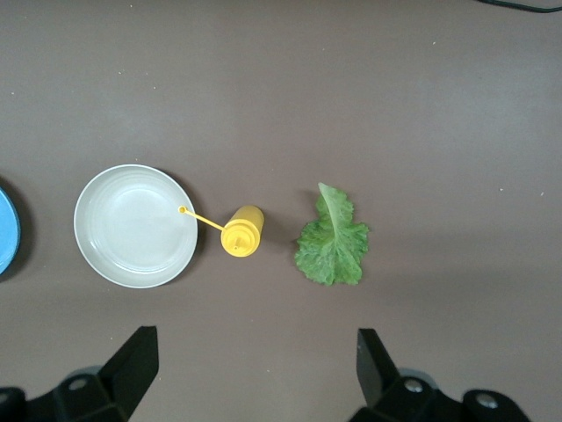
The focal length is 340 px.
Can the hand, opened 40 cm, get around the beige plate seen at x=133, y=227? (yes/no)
Yes.
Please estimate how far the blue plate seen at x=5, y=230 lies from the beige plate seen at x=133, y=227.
Approx. 20.9 cm.
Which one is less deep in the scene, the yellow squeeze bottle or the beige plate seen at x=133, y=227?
The yellow squeeze bottle.
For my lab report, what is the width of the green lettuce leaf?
Approx. 10.9 cm.
